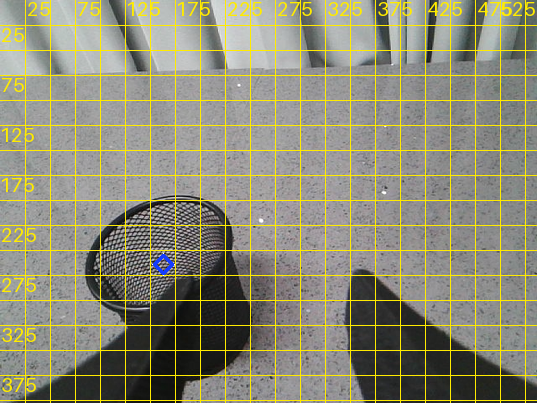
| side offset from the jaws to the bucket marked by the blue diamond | Left 8 cm. |
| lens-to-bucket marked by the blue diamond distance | 32 cm. |
